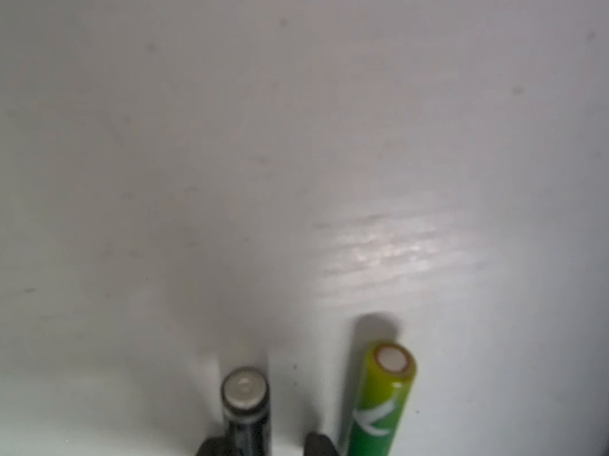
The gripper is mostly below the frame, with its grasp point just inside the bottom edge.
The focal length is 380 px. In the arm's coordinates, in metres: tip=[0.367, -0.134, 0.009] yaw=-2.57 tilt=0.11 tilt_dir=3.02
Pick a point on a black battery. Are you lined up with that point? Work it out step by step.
Black battery: pixel (248, 445)
Spot straight below the gripper: (271, 454)
Offset right in the image ≈ -0.006 m
Offset up in the image ≈ 0.017 m
Image right, in the arm's axes = (cos(yaw), sin(yaw)) = (cos(-2.57), sin(-2.57)) = (-0.841, -0.541)
Image up, in the arm's axes = (-sin(yaw), cos(yaw)) = (0.541, -0.841)
Move = offset right × image right + offset up × image up = -0.006 × (-0.841, -0.541) + 0.017 × (0.541, -0.841) = (0.014, -0.011) m
Goal = tip + move = (0.367, -0.134) + (0.014, -0.011) = (0.381, -0.145) m
Distance to move = √(0.014² + (-0.011)²) = 0.018 m
Lined up (within 0.02 m)? 0.018 < 0.02, so yes
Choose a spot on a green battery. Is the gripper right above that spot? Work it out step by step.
Green battery: pixel (379, 419)
Spot straight below the gripper: (271, 454)
Offset right in the image ≈ 0.020 m
Offset up in the image ≈ 0.023 m
Image right, in the arm's axes = (cos(yaw), sin(yaw)) = (cos(-2.57), sin(-2.57)) = (-0.841, -0.541)
Image up, in the arm's axes = (-sin(yaw), cos(yaw)) = (0.541, -0.841)
Move = offset right × image right + offset up × image up = 0.020 × (-0.841, -0.541) + 0.023 × (0.541, -0.841) = (-0.004, -0.030) m
Goal = tip + move = (0.367, -0.134) + (-0.004, -0.030) = (0.363, -0.164) m
Distance to move = √((-0.004)² + (-0.030)²) = 0.030 m
Lined up (within 0.02 m)? 0.030 ≥ 0.02, so no
